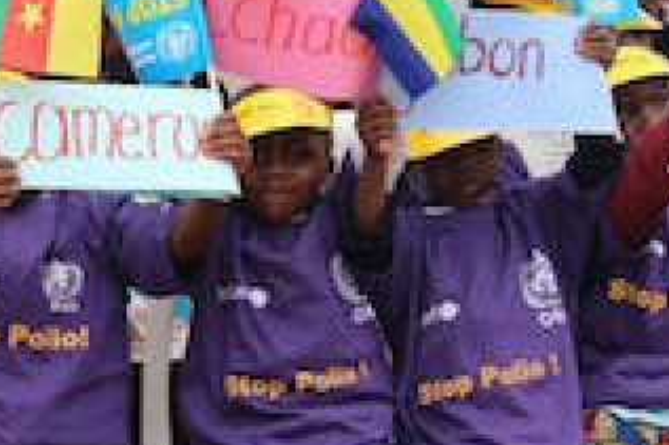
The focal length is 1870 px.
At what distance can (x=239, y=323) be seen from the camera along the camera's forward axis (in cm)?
344

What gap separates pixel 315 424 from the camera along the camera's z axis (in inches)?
134

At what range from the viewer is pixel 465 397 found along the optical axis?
3.48m

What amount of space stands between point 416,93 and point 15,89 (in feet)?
2.31

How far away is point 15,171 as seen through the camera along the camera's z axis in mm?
3132

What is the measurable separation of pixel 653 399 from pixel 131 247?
1.03 metres

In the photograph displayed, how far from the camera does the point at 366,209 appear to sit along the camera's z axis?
344cm

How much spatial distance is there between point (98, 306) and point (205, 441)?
31 centimetres

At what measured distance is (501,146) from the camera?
3.66 metres

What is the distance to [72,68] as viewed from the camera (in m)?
3.15

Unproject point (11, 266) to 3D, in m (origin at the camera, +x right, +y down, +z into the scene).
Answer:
(-0.58, 0.08, 3.41)

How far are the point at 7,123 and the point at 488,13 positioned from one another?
871 millimetres

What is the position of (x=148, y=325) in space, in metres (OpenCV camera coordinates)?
(-0.36, 0.20, 3.61)

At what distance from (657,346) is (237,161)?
97 centimetres

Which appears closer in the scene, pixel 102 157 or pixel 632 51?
pixel 102 157

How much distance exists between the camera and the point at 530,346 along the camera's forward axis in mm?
3513

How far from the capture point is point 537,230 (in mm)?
3622

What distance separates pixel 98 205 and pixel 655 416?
1121mm

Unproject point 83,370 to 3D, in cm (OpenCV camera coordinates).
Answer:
(-45, 27, 341)
